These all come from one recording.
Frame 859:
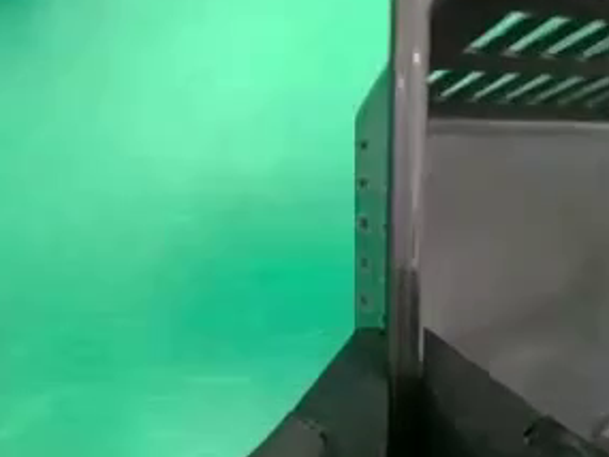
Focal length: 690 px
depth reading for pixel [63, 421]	22.9 centimetres
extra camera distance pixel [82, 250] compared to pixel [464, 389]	15.4 centimetres
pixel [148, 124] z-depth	24.2 centimetres
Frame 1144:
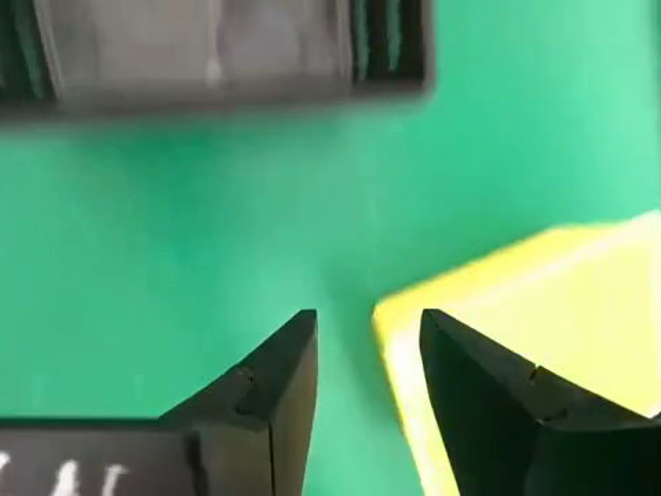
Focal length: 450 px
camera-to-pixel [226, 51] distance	20.3 centimetres
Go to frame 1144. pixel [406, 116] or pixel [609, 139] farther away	pixel [609, 139]
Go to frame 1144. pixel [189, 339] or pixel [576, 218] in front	pixel [189, 339]
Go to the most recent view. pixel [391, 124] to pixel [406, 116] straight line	1.0 centimetres
